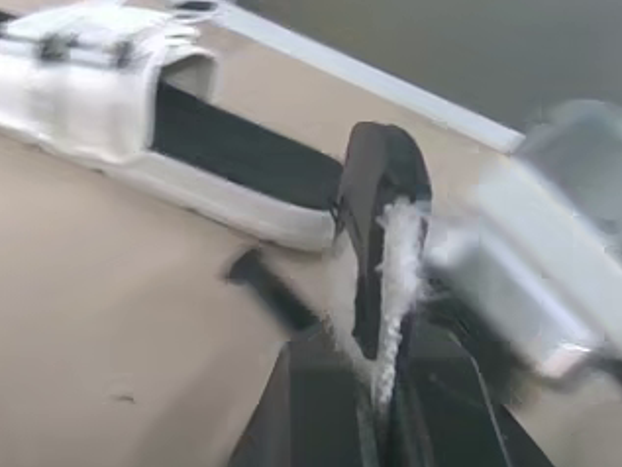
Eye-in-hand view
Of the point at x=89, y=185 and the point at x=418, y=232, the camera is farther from the point at x=89, y=185.
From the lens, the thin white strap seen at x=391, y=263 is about 7.9 cm away.
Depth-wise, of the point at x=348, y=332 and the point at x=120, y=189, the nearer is the point at x=348, y=332.
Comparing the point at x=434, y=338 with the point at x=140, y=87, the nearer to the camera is the point at x=434, y=338.
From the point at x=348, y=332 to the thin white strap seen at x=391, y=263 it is 0.8 cm.
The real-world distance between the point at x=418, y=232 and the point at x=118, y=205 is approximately 32.1 cm.
